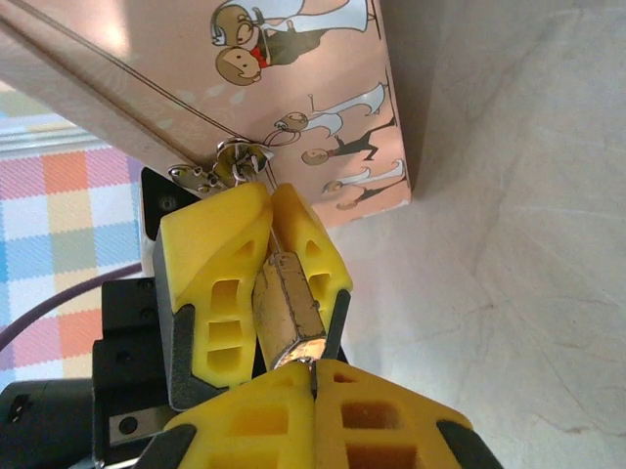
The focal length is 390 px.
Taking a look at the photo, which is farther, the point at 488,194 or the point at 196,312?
the point at 488,194

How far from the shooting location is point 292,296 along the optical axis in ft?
0.327

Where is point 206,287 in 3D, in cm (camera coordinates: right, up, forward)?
(-2.8, -1.4, 10.6)

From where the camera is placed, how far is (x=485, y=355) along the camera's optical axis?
0.184 metres

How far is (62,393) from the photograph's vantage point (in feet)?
0.622

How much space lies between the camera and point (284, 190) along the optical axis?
11.2cm

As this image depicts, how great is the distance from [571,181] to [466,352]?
0.371 feet

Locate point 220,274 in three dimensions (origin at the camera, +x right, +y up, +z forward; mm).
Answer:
(-24, -11, 106)

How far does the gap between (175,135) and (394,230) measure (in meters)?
0.180

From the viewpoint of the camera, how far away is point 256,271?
11.1 cm

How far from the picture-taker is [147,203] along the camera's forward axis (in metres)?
0.180

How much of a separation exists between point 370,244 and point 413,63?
16.1 cm

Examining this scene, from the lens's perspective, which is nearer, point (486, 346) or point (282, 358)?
point (282, 358)

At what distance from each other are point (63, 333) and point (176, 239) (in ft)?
2.765

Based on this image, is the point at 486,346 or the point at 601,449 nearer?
the point at 601,449

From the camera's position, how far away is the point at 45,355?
2.538 ft

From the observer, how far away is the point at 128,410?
0.134 m

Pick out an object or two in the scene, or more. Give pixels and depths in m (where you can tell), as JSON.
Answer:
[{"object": "small metal ring", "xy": [235, 161]}, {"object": "thin dark key", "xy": [312, 379], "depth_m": 0.078}, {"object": "brass padlock", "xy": [289, 308], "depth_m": 0.098}]
